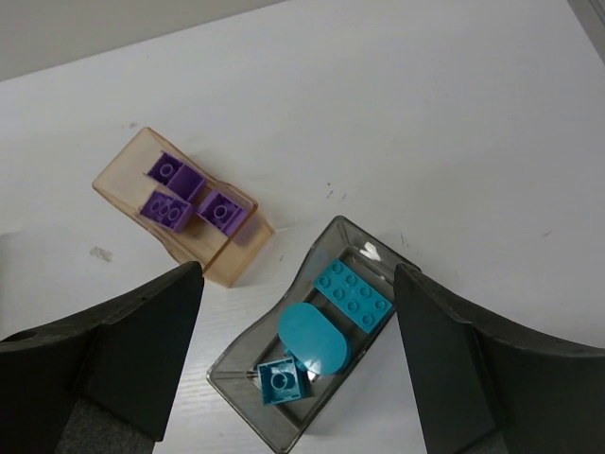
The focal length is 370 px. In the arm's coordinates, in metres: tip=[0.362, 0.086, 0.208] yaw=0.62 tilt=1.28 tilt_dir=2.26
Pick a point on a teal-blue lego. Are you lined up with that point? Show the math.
Teal-blue lego: pixel (338, 284)
Where the gripper would land if lowered vertically: (355, 330)
Gap right in the picture ≈ -0.009 m
Gap up in the picture ≈ 0.034 m
Picture right, in the arm's axes = (cos(yaw), sin(yaw)) = (cos(0.62), sin(0.62)) = (0.814, 0.581)
Picture up, in the arm's axes = (-sin(yaw), cos(yaw)) = (-0.581, 0.814)
Move = gap right · picture right + gap up · picture up = -0.009 · (0.814, 0.581) + 0.034 · (-0.581, 0.814) = (-0.027, 0.022) m
Target = tip + move = (0.362, 0.086) + (-0.027, 0.022) = (0.335, 0.108) m
Length of the move = √((-0.027)² + 0.022²) = 0.035 m
Lined up (within 0.02 m)? 0.035 ≥ 0.02, so no
